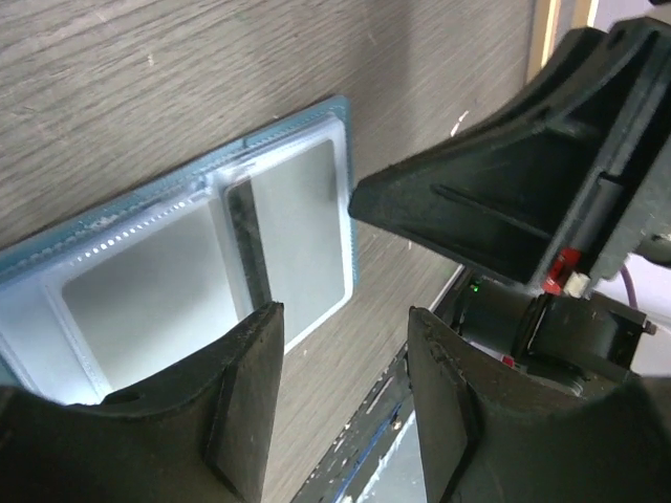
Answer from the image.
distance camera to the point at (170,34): 12.6 centimeters.
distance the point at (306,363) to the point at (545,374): 22.0 centimeters.
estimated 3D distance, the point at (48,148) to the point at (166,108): 3.4 centimeters.
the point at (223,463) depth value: 7.8 centimeters.
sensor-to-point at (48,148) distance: 11.1 centimeters.
